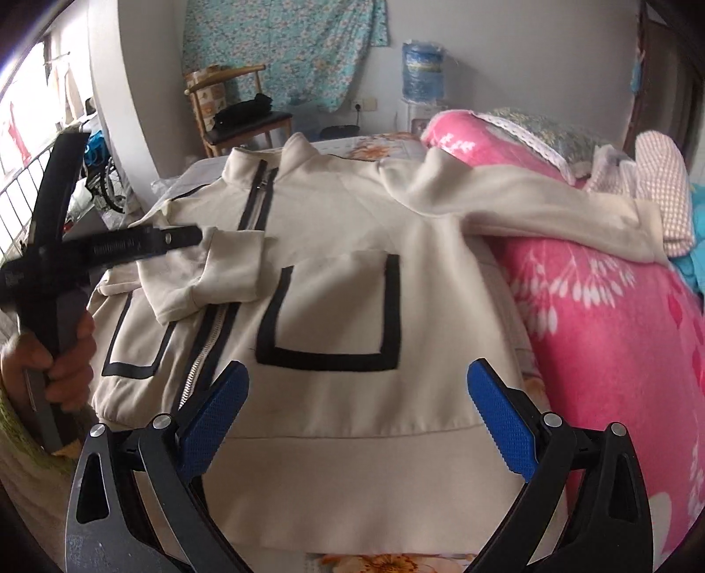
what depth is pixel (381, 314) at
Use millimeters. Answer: 224 millimeters.
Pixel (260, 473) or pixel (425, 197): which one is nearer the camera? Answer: Pixel (260, 473).
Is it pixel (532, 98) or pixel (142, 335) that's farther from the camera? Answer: Pixel (532, 98).
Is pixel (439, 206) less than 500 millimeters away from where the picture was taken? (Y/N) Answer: Y.
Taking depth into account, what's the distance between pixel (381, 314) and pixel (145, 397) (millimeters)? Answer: 229 millimeters.
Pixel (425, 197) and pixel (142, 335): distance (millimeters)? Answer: 364 millimeters.
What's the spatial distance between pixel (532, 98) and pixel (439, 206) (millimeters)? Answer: 1973 millimeters.
